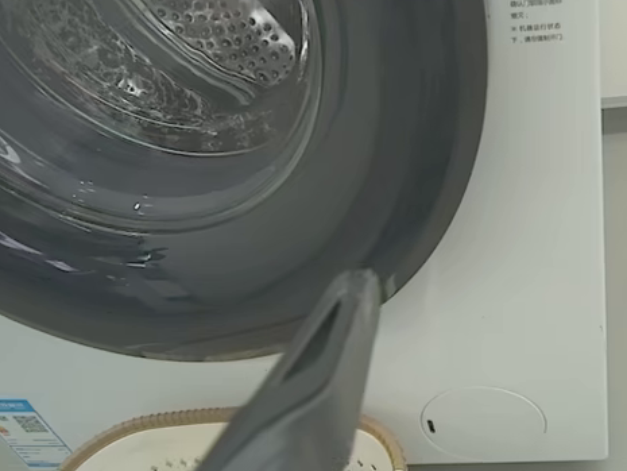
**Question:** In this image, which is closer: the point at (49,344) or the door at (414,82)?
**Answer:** The door at (414,82) is nearer the lens.

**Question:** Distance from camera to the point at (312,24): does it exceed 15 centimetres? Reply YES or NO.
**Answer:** YES

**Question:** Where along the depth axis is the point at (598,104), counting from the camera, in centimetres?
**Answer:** The camera is 35.1 centimetres from the point at (598,104).

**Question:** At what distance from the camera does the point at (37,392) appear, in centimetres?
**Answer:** The point at (37,392) sits about 61.1 centimetres away.

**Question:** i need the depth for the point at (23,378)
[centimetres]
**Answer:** It's about 60.4 centimetres away.

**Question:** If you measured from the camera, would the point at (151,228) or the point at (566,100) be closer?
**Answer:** It looks like the point at (566,100) is nearer.

